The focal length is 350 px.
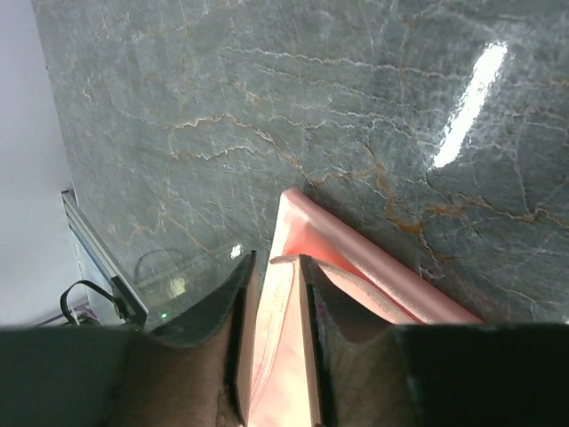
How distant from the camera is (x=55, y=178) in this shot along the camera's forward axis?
0.584 meters

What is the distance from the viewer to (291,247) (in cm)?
17.4

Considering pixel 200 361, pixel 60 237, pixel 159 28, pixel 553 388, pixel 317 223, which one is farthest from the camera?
pixel 60 237

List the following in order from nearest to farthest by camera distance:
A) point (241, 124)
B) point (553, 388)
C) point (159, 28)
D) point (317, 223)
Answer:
point (553, 388), point (317, 223), point (241, 124), point (159, 28)

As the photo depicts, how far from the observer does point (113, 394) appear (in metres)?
0.041

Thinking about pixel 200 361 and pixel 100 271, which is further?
pixel 100 271

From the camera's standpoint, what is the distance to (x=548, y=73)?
0.091 meters

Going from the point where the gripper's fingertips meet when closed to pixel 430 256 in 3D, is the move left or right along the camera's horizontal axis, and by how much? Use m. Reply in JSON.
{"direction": "right", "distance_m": 0.058}

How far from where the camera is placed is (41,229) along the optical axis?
0.617m

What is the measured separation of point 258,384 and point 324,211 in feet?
0.517

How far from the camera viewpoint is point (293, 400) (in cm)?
23.0

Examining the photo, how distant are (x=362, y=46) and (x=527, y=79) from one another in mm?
55

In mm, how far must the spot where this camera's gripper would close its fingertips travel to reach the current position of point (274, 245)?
36

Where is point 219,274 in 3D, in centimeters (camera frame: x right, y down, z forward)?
(-4.9, 4.6, 26.6)

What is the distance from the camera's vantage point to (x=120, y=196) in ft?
1.240

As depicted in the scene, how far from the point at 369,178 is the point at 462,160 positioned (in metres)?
0.037

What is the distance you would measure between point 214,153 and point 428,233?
13.7 cm

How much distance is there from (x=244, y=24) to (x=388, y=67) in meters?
0.079

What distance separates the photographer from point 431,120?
0.379 ft

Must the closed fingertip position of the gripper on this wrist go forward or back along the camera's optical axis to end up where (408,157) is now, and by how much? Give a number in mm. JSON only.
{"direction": "back", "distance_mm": 23}

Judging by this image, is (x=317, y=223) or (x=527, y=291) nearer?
(x=527, y=291)

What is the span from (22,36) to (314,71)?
49.6cm

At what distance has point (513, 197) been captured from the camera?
10.6 centimetres

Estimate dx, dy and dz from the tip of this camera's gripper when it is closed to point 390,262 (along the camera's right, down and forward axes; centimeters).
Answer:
(4.6, -0.1, -0.8)

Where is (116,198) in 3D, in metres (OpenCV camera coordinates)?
(-0.186, -0.017, 0.388)

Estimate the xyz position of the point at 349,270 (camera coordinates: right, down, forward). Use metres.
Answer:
(0.029, 0.024, 0.150)

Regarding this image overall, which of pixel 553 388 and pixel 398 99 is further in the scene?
pixel 398 99
